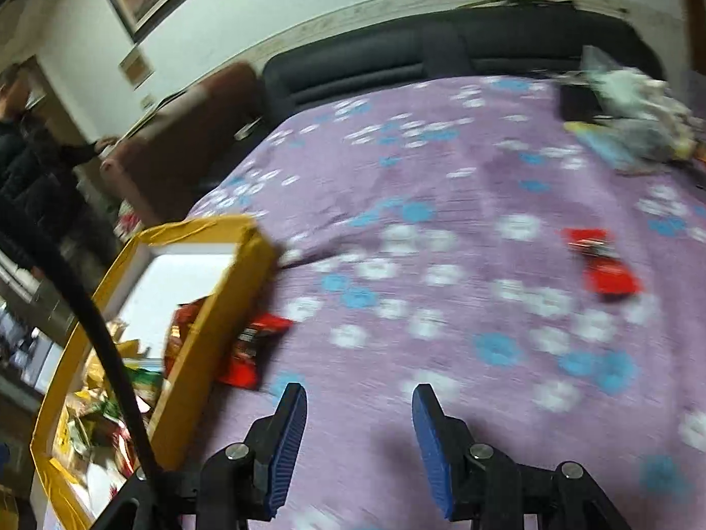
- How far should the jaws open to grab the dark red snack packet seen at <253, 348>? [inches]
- Somewhere near 1.0 in.
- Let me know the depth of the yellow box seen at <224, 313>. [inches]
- It's about 8.3 in away.
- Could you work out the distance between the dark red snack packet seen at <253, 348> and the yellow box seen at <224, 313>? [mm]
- That's roughly 35 mm.
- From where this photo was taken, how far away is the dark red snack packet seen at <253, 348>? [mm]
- The camera is 202 mm from the dark red snack packet seen at <253, 348>.
